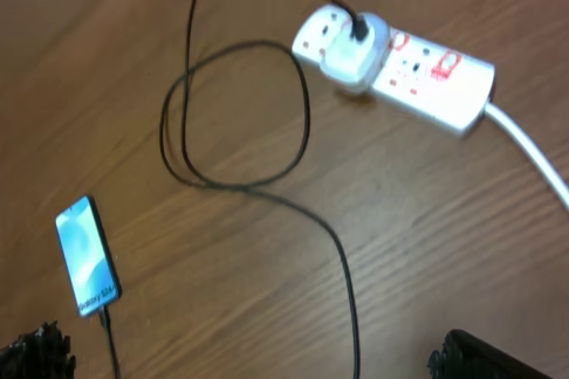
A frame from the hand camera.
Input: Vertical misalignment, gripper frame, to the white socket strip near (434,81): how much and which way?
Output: up 0.034 meters
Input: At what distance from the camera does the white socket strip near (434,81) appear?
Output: roughly 0.352 meters
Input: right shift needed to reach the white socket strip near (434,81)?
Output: yep
